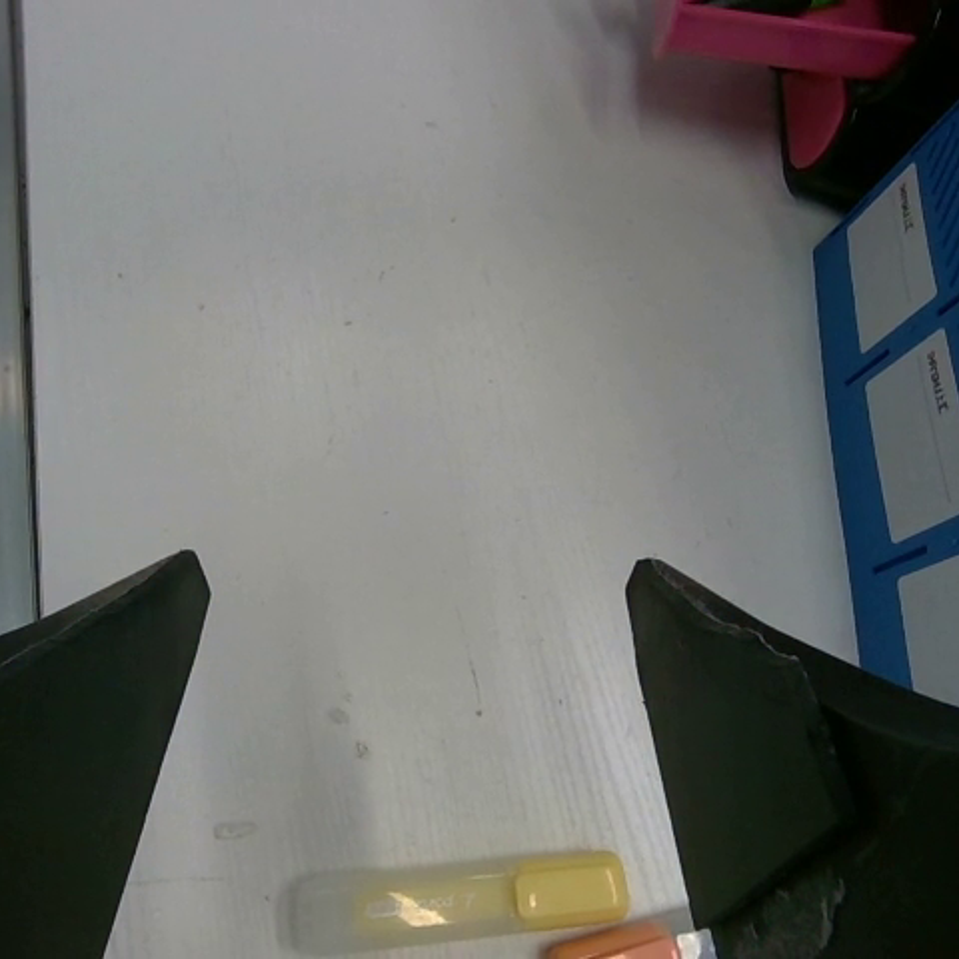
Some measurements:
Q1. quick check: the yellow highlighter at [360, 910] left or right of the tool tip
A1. left

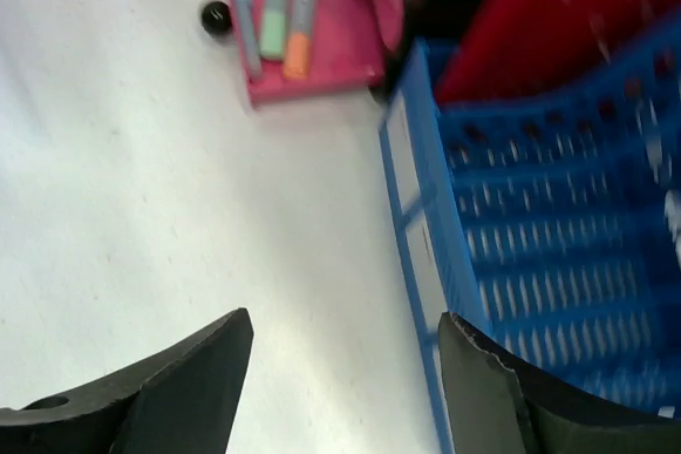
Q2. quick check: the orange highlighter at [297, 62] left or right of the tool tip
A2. left

